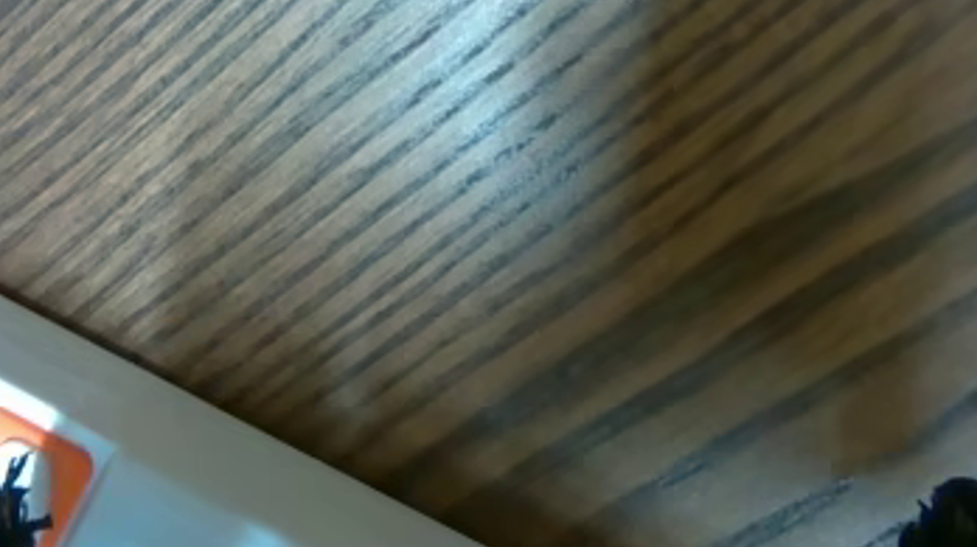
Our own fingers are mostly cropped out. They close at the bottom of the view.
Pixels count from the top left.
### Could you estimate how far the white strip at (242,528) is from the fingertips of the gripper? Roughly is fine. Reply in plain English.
About 1 in straight-line.

